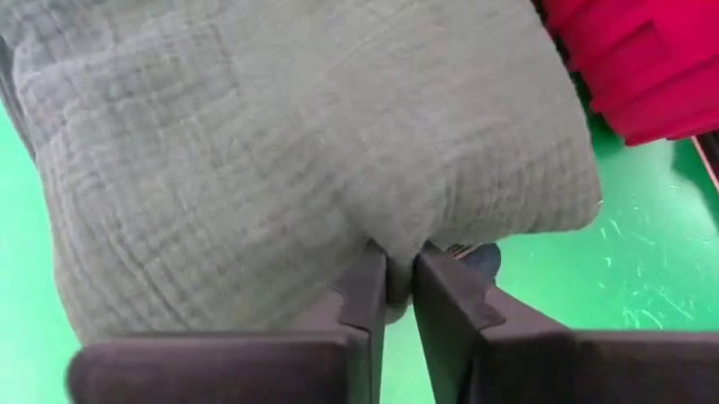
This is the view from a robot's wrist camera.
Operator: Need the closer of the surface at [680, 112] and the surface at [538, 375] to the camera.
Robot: the surface at [538, 375]
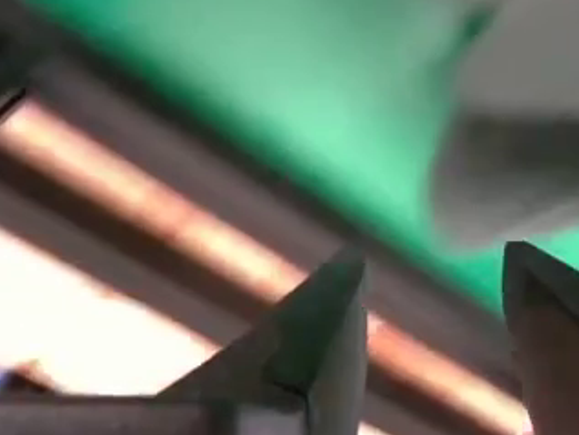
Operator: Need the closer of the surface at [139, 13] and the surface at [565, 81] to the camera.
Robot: the surface at [565, 81]
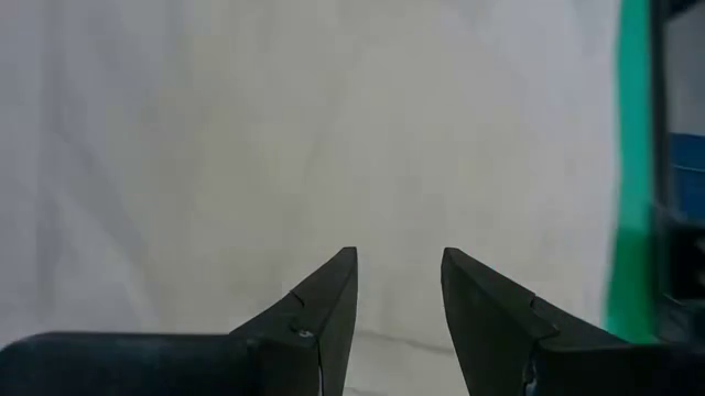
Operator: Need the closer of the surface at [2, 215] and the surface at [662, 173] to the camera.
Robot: the surface at [2, 215]
